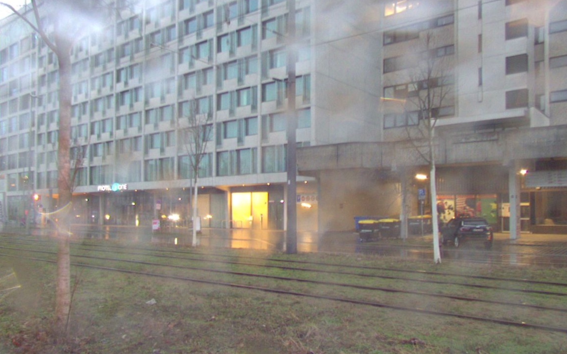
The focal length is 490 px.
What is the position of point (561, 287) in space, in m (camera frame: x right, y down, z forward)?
(5.15, 2.01, 9.55)

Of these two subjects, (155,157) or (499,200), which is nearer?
(499,200)

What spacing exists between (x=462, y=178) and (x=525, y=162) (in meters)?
5.82

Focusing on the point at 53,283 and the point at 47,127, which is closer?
the point at 53,283

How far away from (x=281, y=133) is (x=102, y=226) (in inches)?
1264

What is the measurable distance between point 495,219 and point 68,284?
35363 millimetres

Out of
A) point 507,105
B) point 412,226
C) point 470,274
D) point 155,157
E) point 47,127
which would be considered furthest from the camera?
point 47,127

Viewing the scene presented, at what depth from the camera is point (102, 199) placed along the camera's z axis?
6328 cm

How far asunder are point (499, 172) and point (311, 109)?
15.1 metres

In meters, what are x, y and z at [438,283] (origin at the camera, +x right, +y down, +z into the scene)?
(3.01, 2.03, 9.80)

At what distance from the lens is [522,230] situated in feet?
108

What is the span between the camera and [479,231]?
2659 cm

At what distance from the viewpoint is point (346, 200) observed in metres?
44.2

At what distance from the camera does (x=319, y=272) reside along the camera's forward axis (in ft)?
37.0

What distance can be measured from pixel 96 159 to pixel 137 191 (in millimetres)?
9867

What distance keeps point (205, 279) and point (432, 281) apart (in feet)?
14.9

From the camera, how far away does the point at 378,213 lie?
162ft

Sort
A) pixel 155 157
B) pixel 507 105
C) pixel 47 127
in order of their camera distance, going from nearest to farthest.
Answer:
1. pixel 507 105
2. pixel 155 157
3. pixel 47 127

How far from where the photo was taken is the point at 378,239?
1270 inches

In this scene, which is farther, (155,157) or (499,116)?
(155,157)

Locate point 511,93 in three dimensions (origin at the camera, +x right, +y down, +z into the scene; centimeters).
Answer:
(1821, -650, 4157)

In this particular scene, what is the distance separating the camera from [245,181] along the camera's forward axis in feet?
149

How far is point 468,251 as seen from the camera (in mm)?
26276
